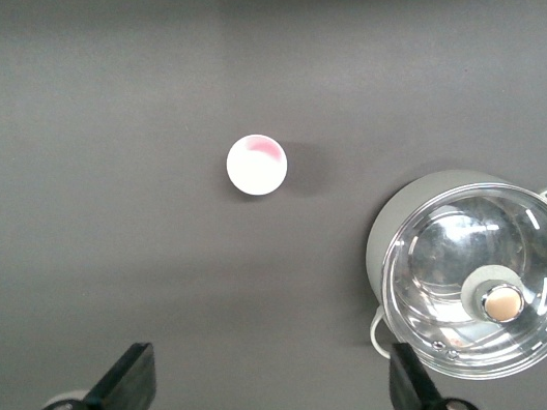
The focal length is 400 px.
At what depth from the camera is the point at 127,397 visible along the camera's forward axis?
0.425ft

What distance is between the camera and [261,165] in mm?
579

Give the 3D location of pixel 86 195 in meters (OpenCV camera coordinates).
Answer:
(-0.286, -0.015, 0.625)

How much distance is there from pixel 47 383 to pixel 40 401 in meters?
0.038

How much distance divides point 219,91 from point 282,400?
0.506 metres

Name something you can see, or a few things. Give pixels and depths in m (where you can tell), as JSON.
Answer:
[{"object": "glass lid", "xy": [485, 287]}, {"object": "pink cup", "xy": [258, 166], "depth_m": 0.579}]

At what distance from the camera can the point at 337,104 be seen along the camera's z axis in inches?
22.55

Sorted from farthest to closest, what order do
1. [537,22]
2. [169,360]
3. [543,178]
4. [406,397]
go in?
[169,360] → [543,178] → [537,22] → [406,397]

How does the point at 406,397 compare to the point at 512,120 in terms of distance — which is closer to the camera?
the point at 406,397

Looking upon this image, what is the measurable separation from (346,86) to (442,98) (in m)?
0.137

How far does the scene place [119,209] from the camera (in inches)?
24.61

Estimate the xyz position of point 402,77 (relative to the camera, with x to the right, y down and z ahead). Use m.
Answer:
(0.181, -0.180, 0.559)

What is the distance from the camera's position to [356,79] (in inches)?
22.23

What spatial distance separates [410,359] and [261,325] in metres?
0.535

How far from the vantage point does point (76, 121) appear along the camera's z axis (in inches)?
23.89

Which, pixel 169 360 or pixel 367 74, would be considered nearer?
pixel 367 74

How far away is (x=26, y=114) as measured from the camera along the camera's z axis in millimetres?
610

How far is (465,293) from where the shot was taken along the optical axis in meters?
0.441
